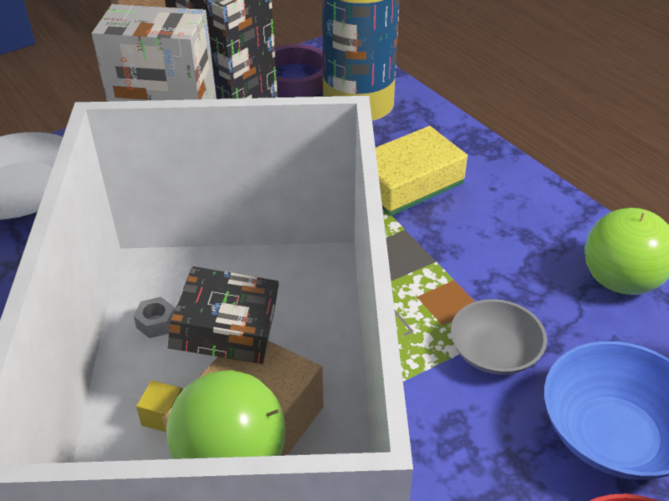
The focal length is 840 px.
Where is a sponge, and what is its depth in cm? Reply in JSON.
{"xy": [417, 169], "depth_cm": 87.8}
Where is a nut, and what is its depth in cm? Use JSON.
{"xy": [152, 311], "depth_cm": 77.3}
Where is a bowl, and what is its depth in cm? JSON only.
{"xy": [498, 336], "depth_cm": 75.6}
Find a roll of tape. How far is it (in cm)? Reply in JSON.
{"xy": [302, 58], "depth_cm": 110.3}
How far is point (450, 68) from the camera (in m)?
2.258
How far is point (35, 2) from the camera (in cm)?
254.7
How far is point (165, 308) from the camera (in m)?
0.761
